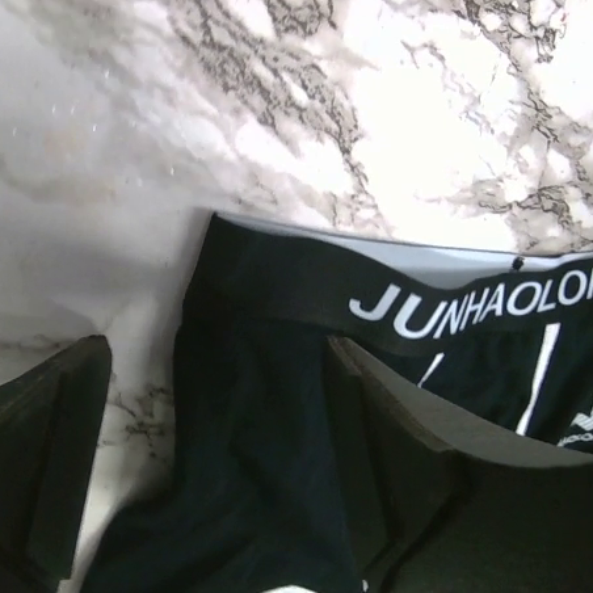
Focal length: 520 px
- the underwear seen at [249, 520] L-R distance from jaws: 1.2 centimetres right
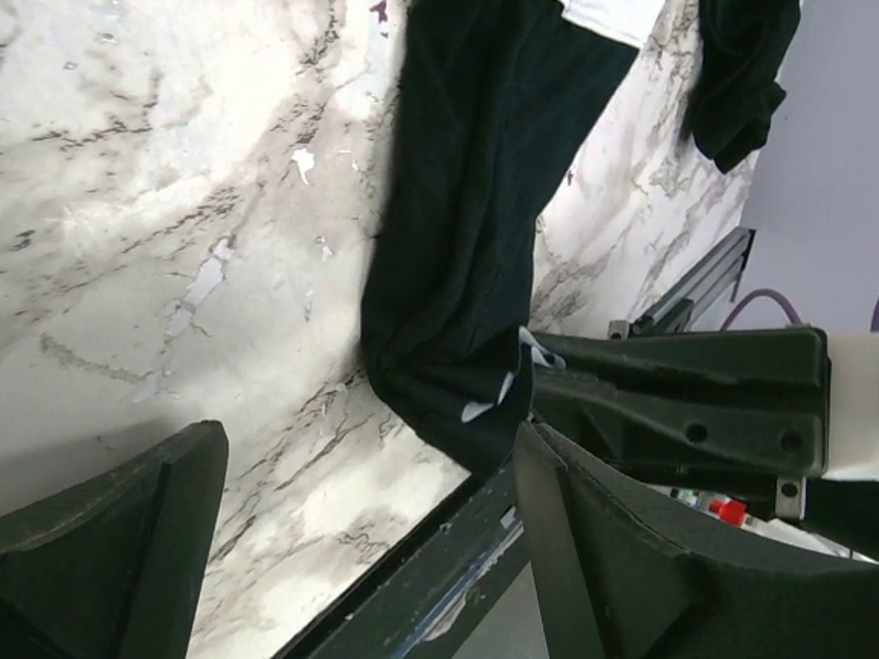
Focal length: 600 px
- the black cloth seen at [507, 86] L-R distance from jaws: 4.1 centimetres right
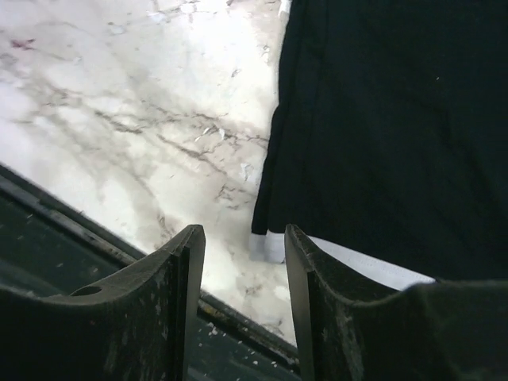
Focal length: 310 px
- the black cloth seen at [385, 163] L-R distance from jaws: 8.0 centimetres right
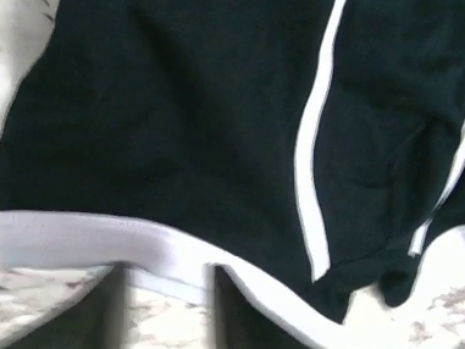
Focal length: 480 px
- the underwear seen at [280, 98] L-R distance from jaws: 4.1 centimetres right
